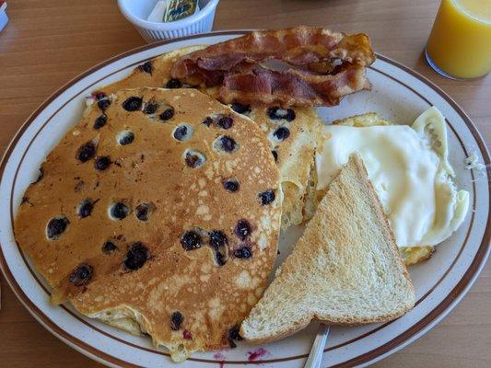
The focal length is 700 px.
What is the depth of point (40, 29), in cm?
61.4
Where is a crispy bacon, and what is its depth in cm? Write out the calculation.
Position in the image: (289, 47)
Endpoints: (171, 71), (374, 60)
Size in the image = √((374 − 171)² + (71 − 60)²) = 203 px
True size ≈ 14.8 cm
Distance from the camera = focal length × true size / size in the image = 700 × 14.8 / 203 = 51.0 cm
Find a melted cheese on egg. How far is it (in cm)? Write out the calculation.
Position in the image: (403, 174)
Endpoints: (325, 126), (461, 222)
Size in the image = √((461 − 325)² + (222 − 126)²) = 166 px
True size ≈ 11.5 cm
Distance from the camera = focal length × true size / size in the image = 700 × 11.5 / 166 = 48.5 cm
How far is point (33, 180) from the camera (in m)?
0.50
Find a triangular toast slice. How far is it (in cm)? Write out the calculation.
Position in the image: (336, 267)
Endpoints: (259, 342), (380, 206)
Size in the image = √((380 − 259)² + (342 − 206)²) = 182 px
True size ≈ 11.7 cm
Distance from the camera = focal length × true size / size in the image = 700 × 11.7 / 182 = 45.0 cm
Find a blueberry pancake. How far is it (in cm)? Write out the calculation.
Position in the image: (157, 217)
Endpoints: (77, 125), (243, 316)
Size in the image = √((243 − 77)² + (316 − 125)²) = 253 px
True size ≈ 16.6 cm
Distance from the camera = focal length × true size / size in the image = 700 × 16.6 / 253 = 45.9 cm
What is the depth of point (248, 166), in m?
0.47
